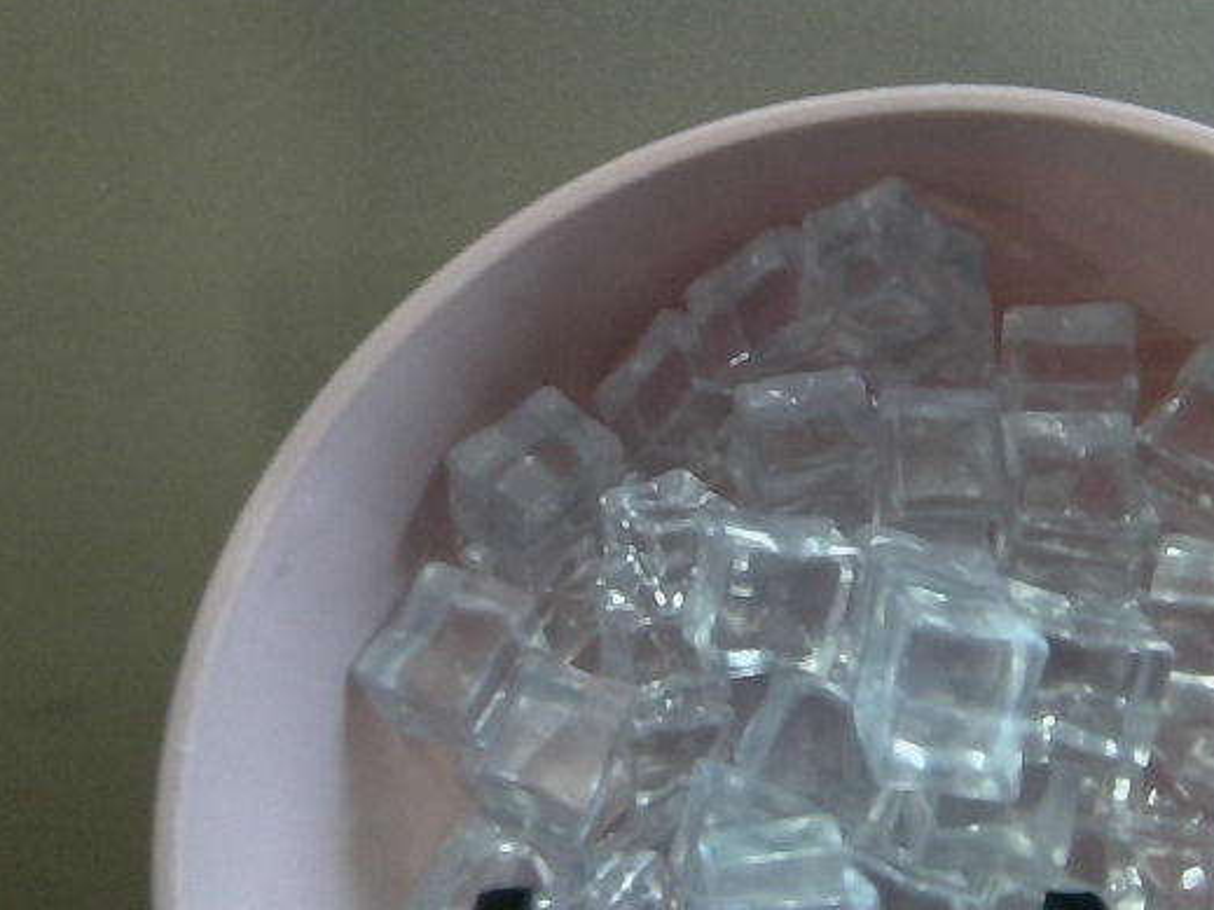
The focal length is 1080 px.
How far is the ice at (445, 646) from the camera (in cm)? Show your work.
Real span ≈ 2.8 cm
Opposite edges: (400, 730), (484, 576)
Apparent span = √((484 − 400)² + (730 − 576)²) = 175 px
Distance from the camera = focal length × real span / apparent span = 1080 × 2.8 / 175 = 17.3 cm
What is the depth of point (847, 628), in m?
0.172
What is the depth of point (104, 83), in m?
0.233
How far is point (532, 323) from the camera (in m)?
0.166
